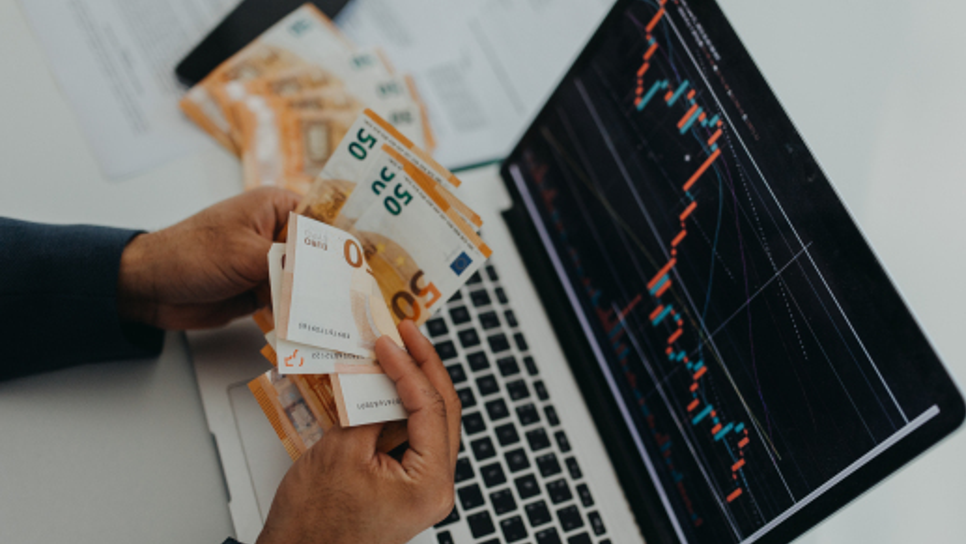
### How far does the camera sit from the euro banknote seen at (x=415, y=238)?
Approximately 570 millimeters

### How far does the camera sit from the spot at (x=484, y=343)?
Approximately 645 millimeters

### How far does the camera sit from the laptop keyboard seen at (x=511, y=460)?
Approximately 605 millimeters

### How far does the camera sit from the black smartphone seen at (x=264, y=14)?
Approximately 761 millimeters

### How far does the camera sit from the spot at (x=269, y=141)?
Approximately 702 millimeters

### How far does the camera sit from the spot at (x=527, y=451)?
Approximately 612 millimeters

